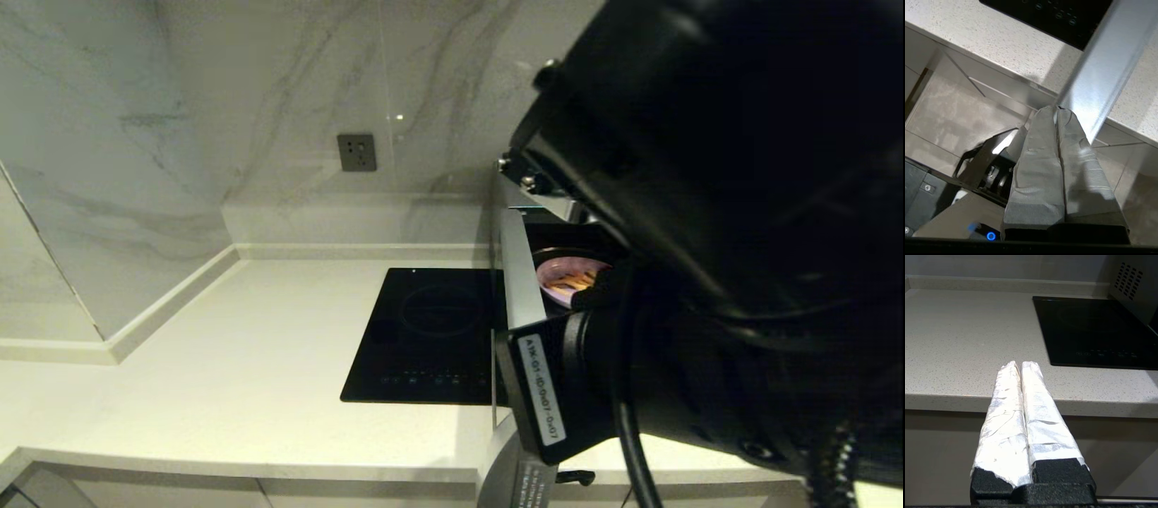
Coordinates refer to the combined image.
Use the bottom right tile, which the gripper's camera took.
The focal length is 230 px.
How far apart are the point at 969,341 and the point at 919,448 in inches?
11.79

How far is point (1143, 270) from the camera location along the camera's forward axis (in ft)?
2.226

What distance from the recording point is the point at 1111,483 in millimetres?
677

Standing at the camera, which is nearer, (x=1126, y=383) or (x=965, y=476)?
(x=1126, y=383)

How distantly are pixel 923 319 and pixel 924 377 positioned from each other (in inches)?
11.07

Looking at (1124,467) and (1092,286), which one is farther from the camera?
(1092,286)

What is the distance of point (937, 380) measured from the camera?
0.424 meters

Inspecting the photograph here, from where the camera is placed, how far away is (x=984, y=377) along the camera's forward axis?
44.5 cm

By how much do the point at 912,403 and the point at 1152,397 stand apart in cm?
44.7

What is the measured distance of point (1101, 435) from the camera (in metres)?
0.533

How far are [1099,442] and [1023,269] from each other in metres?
0.659

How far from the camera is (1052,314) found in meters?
0.713

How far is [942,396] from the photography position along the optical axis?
0.398 metres

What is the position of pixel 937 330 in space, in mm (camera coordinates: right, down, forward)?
(-252, -138, 582)

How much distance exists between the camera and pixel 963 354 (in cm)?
50.1

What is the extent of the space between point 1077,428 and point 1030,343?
0.749 ft

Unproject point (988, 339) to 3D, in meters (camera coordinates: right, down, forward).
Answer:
(-0.108, -0.108, 0.567)

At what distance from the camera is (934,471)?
2.007 ft

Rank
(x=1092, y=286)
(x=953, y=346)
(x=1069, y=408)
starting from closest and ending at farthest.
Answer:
(x=1069, y=408) → (x=953, y=346) → (x=1092, y=286)

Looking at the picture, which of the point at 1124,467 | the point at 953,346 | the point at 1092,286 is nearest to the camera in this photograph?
the point at 953,346

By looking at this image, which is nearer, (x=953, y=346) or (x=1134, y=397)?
(x=1134, y=397)

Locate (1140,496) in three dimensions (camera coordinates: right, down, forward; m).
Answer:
(0.323, 0.346, 0.735)

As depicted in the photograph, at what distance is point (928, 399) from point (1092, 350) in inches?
14.97
